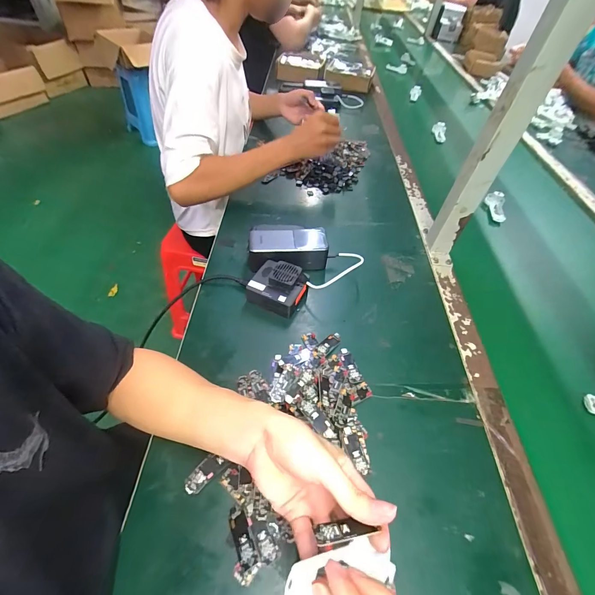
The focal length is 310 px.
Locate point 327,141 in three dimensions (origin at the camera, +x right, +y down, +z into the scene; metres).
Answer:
(0.064, -0.329, 0.648)

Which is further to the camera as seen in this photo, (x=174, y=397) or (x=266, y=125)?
(x=266, y=125)

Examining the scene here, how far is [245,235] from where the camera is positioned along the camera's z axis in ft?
1.88

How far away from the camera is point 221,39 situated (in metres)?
0.58

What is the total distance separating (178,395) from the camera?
31.1cm

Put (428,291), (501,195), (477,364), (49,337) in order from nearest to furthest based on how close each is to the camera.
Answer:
(49,337)
(477,364)
(428,291)
(501,195)

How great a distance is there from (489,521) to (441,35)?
2185 millimetres

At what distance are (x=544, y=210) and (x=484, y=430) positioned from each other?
0.95m

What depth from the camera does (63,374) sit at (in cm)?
26.2

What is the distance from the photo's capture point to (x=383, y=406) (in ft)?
1.28

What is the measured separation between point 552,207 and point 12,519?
4.333 ft

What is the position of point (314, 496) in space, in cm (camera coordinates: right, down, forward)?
(1.5, 17.4, 26.8)

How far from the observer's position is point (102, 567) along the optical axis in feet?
0.87

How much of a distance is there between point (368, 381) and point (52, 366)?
0.34 m

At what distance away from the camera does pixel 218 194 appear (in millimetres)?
633

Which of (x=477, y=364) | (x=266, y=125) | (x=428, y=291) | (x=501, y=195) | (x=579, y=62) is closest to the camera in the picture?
(x=477, y=364)

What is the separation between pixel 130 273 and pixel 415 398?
145.8 cm

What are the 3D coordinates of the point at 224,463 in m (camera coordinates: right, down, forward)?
(-0.080, 0.182, 0.337)

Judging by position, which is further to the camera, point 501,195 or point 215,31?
point 501,195

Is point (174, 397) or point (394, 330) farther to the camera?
point (394, 330)

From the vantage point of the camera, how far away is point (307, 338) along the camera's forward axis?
0.45 meters

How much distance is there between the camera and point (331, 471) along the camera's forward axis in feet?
0.79

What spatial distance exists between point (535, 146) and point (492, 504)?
3.330 feet
